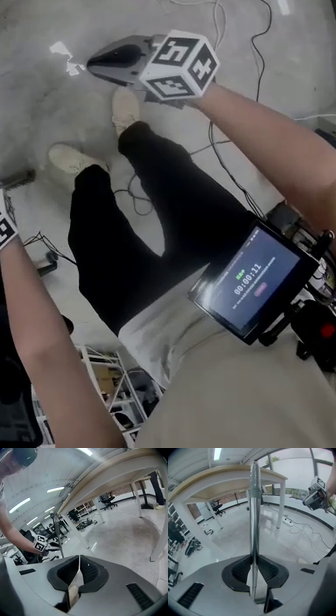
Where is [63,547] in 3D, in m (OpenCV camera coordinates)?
(-0.611, 0.456, 1.352)

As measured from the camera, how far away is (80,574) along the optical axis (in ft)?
1.79

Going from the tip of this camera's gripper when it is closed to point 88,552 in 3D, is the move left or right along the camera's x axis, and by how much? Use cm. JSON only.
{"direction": "right", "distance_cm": 8.8}

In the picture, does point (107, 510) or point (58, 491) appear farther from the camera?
point (58, 491)

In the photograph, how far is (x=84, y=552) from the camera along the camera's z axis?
31.74 inches

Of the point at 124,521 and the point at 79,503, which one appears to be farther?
the point at 124,521

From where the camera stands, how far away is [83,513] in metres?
3.83

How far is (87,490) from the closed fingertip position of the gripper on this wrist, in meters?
0.32

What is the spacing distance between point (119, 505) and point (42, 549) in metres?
2.79

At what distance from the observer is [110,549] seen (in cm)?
61.2

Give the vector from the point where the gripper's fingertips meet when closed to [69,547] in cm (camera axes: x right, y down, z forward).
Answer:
(-33.4, 33.8, 106.7)

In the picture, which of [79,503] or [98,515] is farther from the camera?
[98,515]

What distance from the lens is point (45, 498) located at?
2535mm

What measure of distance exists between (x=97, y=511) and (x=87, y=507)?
1047 millimetres

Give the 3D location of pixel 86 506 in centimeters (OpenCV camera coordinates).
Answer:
(23.2, -191.2, 345.8)

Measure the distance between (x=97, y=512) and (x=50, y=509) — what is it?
187.45 inches

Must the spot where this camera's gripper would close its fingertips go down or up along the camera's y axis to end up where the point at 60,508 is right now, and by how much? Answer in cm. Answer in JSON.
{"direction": "up", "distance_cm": 30.0}

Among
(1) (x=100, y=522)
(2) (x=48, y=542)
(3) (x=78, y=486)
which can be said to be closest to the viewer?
(3) (x=78, y=486)

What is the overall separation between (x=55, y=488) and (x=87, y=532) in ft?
9.69

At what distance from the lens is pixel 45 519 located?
459.6 cm

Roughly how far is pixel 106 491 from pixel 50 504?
5.16 metres

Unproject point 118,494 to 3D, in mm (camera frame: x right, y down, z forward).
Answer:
(1955, -2051, 2115)

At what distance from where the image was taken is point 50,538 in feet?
4.61

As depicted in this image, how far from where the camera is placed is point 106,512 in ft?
6.29

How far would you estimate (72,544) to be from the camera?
123.4cm

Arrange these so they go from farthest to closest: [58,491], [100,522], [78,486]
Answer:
[58,491], [100,522], [78,486]

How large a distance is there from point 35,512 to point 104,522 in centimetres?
524.6
